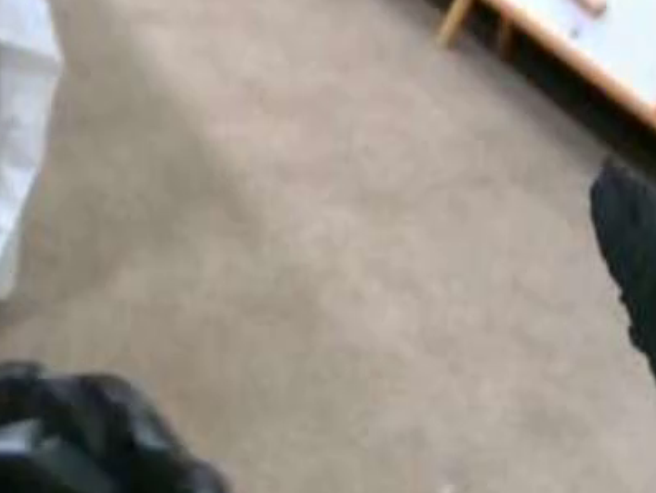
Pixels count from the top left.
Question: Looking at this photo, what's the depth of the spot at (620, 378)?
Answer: 123 centimeters

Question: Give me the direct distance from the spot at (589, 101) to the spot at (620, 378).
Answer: 90 centimeters

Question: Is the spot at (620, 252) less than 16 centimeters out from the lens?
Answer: yes

